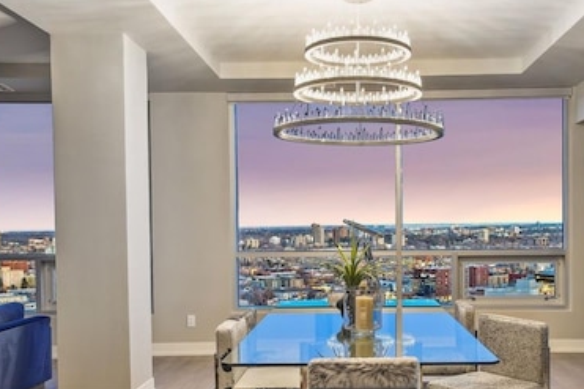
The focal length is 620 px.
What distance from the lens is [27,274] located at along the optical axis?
6851 mm

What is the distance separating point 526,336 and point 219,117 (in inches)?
167

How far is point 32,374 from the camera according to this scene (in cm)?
496

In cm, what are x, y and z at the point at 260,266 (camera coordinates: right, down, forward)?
(-33, 79, 671)

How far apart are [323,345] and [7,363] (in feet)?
8.89

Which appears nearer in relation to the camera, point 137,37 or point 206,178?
point 137,37

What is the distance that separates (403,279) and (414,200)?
85cm

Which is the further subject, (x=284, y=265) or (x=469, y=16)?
(x=284, y=265)

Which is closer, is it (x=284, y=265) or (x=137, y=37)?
(x=137, y=37)

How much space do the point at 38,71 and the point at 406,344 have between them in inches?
181

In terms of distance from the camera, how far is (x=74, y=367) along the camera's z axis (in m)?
4.58

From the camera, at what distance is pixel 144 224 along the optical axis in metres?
4.91

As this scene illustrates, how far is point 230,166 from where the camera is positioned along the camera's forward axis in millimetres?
6622

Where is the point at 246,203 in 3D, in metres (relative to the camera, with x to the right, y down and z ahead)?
(-0.48, 0.11, 6.81)

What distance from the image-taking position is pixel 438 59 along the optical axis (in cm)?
579

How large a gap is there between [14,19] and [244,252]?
3.04 meters

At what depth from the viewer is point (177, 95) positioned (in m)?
6.68

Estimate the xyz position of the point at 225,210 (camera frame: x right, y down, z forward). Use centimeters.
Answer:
(-68, 17, 658)

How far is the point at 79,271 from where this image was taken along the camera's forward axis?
4.62 m

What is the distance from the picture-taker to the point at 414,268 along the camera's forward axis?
649 cm

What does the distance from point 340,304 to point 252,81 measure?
3.09 m
